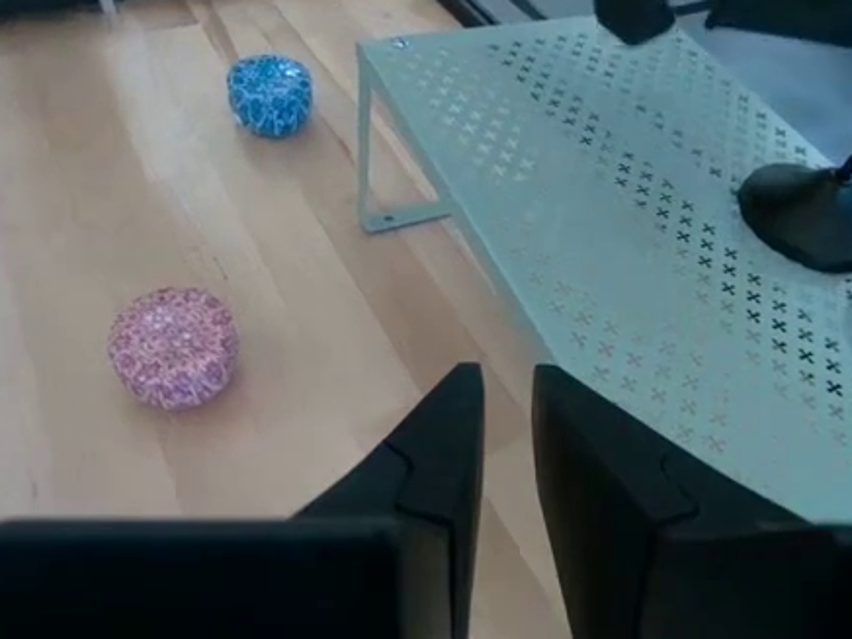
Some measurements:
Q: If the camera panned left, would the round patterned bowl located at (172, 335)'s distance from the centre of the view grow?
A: No
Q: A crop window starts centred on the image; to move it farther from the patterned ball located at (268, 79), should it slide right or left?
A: Right
